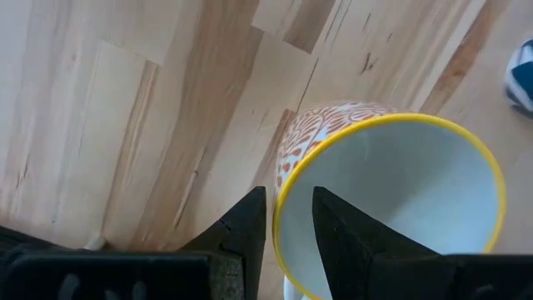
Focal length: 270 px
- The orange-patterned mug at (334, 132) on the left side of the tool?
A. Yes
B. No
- B.
